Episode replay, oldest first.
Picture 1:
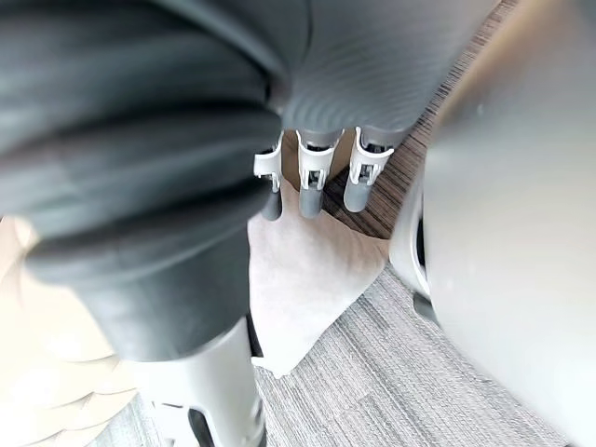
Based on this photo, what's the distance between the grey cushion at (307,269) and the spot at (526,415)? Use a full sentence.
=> Between the grey cushion at (307,269) and the spot at (526,415), the distance is 41.1 centimetres.
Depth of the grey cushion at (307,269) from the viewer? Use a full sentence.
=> The camera depth at the grey cushion at (307,269) is 45.1 centimetres.
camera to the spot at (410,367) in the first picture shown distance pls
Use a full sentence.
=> The estimated depth of the spot at (410,367) in the first picture shown from the camera is 52.5 centimetres.
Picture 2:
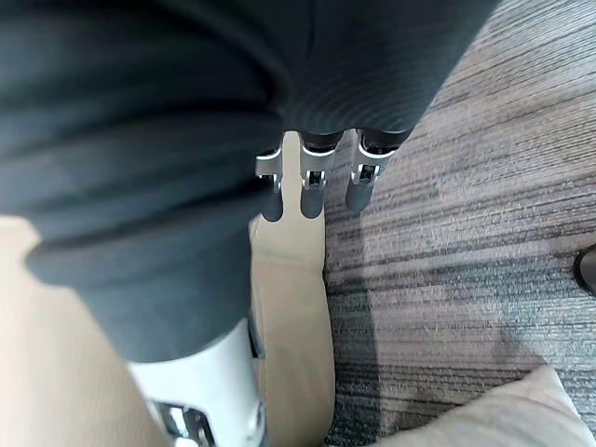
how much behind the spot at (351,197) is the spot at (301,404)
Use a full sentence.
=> The front-to-back separation from the spot at (351,197) back to the spot at (301,404) is 13.6 centimetres.
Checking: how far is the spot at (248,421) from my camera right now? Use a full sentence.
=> Along the camera's viewing axis, the spot at (248,421) is 7.7 centimetres out.
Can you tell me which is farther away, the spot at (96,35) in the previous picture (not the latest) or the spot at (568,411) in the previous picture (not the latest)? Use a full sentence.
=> Given the spot at (96,35) in the previous picture (not the latest) and the spot at (568,411) in the previous picture (not the latest), the farther one from the lens is the spot at (568,411) in the previous picture (not the latest).
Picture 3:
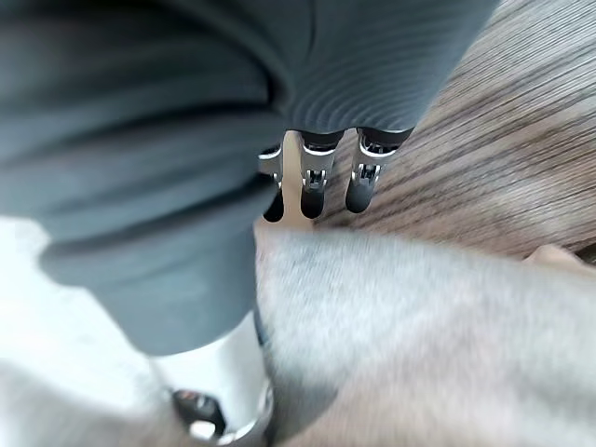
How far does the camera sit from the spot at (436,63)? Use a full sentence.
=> In this image, the depth of the spot at (436,63) is roughly 6.7 centimetres.
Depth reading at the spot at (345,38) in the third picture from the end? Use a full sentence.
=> The photo places the spot at (345,38) in the third picture from the end at a depth of 5.6 centimetres.
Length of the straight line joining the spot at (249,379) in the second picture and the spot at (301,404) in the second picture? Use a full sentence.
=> The 3D distance between the spot at (249,379) in the second picture and the spot at (301,404) in the second picture comes to 27.8 centimetres.
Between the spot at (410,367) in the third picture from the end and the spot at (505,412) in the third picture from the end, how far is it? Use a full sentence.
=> Between the spot at (505,412) in the third picture from the end and the spot at (410,367) in the third picture from the end, the distance is 14.9 centimetres.
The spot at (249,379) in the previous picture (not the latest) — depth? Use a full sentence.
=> The photo places the spot at (249,379) in the previous picture (not the latest) at a depth of 7.5 centimetres.
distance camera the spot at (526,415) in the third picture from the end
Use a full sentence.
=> The spot at (526,415) in the third picture from the end appears at a camera distance of 43.5 centimetres.
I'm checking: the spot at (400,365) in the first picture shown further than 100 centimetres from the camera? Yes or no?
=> no
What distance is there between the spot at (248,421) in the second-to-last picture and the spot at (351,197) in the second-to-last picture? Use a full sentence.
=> Taking depth into account, the spot at (248,421) in the second-to-last picture and the spot at (351,197) in the second-to-last picture are 13.1 centimetres apart.
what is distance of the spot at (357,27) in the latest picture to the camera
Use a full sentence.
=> The camera is separated from the spot at (357,27) in the latest picture by 5.5 centimetres.
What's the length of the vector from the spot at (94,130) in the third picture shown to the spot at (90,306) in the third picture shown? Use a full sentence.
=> The Euclidean distance from the spot at (94,130) in the third picture shown to the spot at (90,306) in the third picture shown measures 7.9 centimetres.
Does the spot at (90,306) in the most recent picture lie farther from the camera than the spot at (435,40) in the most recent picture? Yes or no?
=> yes
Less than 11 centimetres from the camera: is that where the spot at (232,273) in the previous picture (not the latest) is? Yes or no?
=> yes
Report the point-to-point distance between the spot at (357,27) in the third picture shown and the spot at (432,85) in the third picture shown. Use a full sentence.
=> The vector from the spot at (357,27) in the third picture shown to the spot at (432,85) in the third picture shown has a length of 3.2 centimetres.
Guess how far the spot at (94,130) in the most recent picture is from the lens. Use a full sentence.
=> The spot at (94,130) in the most recent picture has a depth from the camera of 4.1 centimetres.
